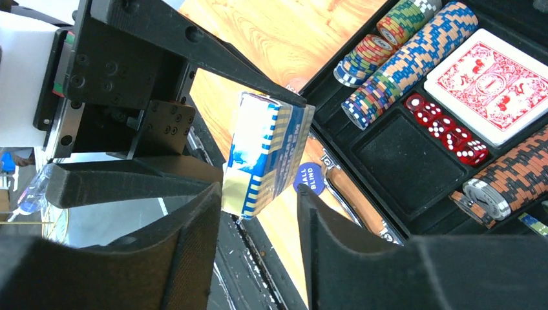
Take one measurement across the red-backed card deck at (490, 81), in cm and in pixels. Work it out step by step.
True size: about 9.3 cm
Edge pixels: (455, 51), (534, 120)
Apparent size = sqrt((534 - 455)^2 + (120 - 51)^2) = 105 px
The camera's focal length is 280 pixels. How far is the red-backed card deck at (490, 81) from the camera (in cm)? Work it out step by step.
Depth = focal length * true size / apparent size = 280 * 9.3 / 105 = 24.8 cm
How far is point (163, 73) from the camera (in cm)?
19.1
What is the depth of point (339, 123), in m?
0.344
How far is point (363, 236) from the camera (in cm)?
7.9
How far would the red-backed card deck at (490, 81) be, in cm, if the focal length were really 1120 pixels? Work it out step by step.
Depth = focal length * true size / apparent size = 1120 * 9.3 / 105 = 99.2 cm
